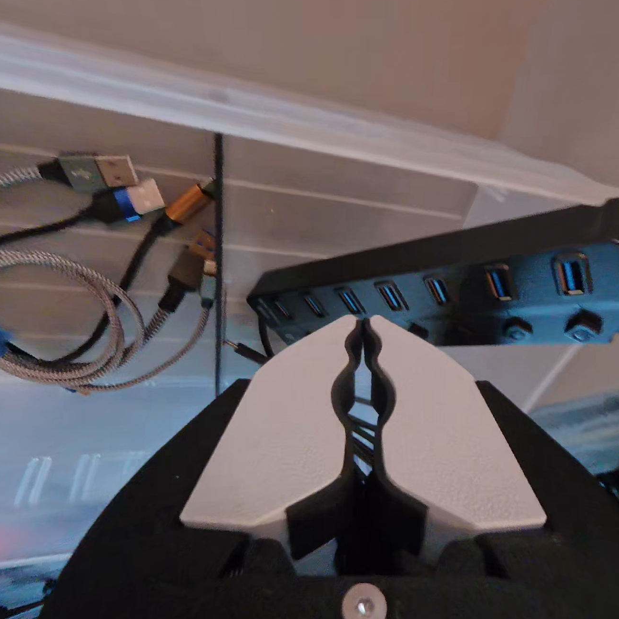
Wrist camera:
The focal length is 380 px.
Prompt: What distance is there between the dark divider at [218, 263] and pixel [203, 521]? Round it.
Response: 0.15 metres

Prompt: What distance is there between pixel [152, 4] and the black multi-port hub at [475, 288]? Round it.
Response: 0.15 metres

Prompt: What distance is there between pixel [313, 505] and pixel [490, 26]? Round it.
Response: 0.20 metres

